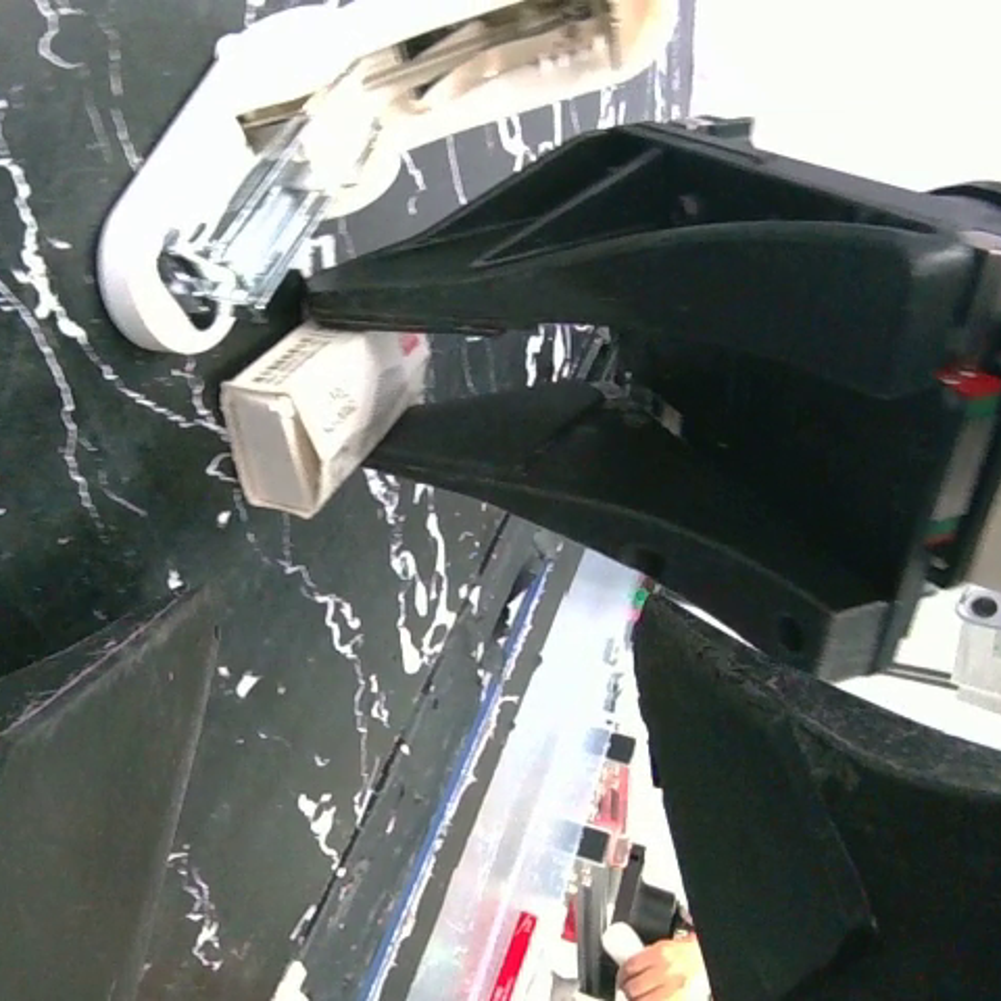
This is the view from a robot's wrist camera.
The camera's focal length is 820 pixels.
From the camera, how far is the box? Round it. 16 cm
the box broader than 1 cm yep
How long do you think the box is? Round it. 4 cm
